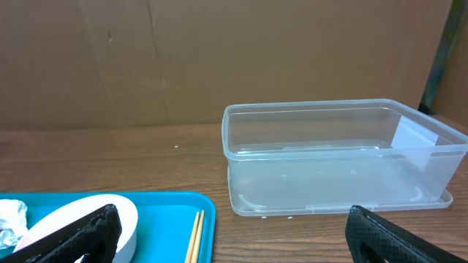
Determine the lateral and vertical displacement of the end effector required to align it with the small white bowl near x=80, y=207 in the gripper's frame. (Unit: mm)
191 to the left, then 140 down
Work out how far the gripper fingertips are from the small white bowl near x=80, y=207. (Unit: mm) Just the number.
284
